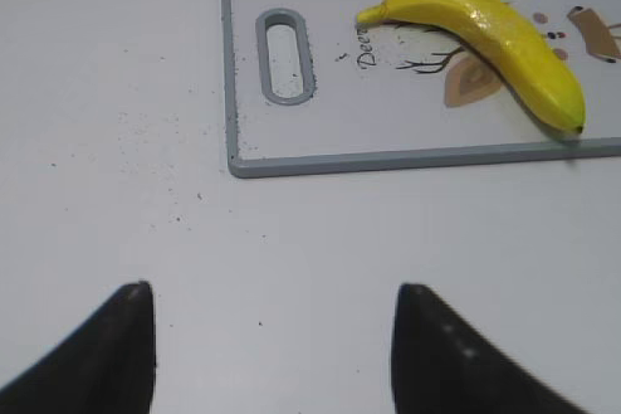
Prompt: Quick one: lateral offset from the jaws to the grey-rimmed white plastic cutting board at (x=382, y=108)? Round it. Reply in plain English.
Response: Centering the tool tip on the grey-rimmed white plastic cutting board calls for a sideways translation of 0.08 meters to the right.

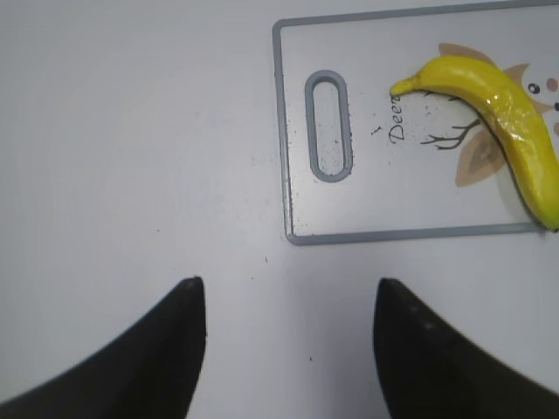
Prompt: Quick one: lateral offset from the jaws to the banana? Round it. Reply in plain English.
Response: Centering the tool tip on the banana calls for a sideways translation of 0.16 meters to the right.

